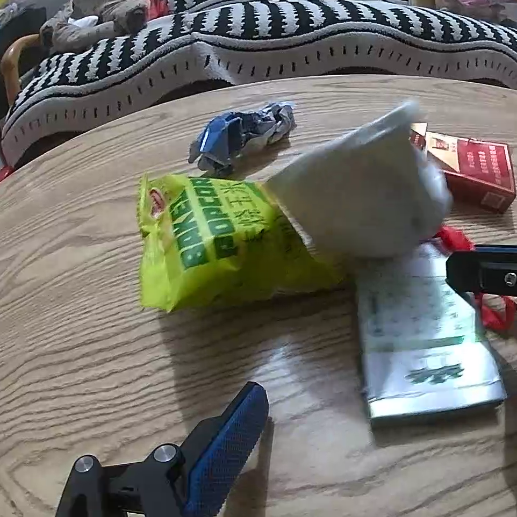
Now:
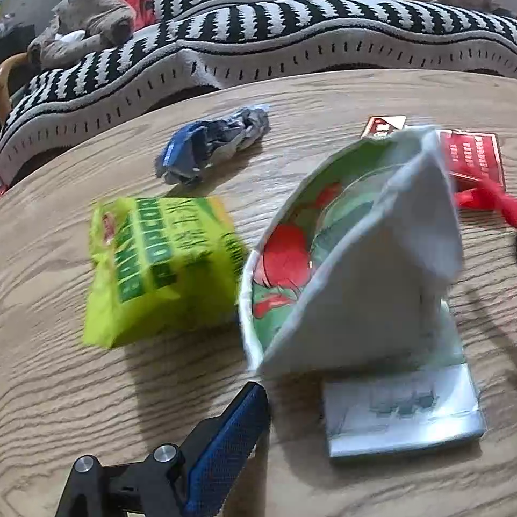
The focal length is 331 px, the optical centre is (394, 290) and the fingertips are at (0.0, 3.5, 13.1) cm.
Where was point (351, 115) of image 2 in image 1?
[372, 118]
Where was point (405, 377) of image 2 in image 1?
[436, 349]
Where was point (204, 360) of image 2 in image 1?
[242, 335]
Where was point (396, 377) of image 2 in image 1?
[428, 349]
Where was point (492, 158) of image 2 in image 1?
[504, 167]
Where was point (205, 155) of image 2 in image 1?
[238, 145]
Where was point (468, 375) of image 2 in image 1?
[489, 351]
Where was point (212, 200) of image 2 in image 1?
[259, 185]
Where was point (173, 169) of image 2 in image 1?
[208, 155]
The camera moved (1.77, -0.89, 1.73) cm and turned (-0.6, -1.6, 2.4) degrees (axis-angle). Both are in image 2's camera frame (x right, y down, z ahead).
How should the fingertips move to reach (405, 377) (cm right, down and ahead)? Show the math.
Match in image 1: (436, 349)
Lens distortion: small
Without the rotation = (436, 349) rotated by (0.6, 1.6, -2.4) degrees = (448, 344)
Disparity in x = 448 − 405 = 43 px
Pixels from centre = 448 − 394 = 54 px
Depth = (focal length × move right − pixels from centre × move ahead) ÷ disparity = (331 × 1.77 − 54 × 1.73) ÷ 43 = (585.87 − 93.42) ÷ 43 = 492.45 ÷ 43 = 11.5 cm
Right of the camera = (x − centre x) × depth ÷ focal length = (405 − 394) × 11.5 ÷ 331 = 0.4 cm
Down from the camera = (y − centre y) × depth ÷ focal length = (377 − 290) × 11.5 ÷ 331 = 3.0 cm
From the fingertips = (right, down, depth) − fingertips = (0.4, 3.0, 11.5) − (0.0, 3.5, 13.1) = (0.4, -0.5, -1.6) cm
If I closed now, would that point be between the fingertips? yes
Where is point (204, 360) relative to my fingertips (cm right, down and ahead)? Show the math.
Match in image 1: (242, 335)
Lens distortion: too large to triangulate
Estimated depth ≈ 12.0 cm
Right of the camera ≈ -8.0 cm
Down from the camera ≈ 2.9 cm
From the fingertips = (right, down, depth) − fingertips = (-8.0, 2.9, 12.0) − (0.0, 3.5, 13.1) = (-8.0, -0.6, -1.1) cm
If I closed now, would that point be between the fingertips? no
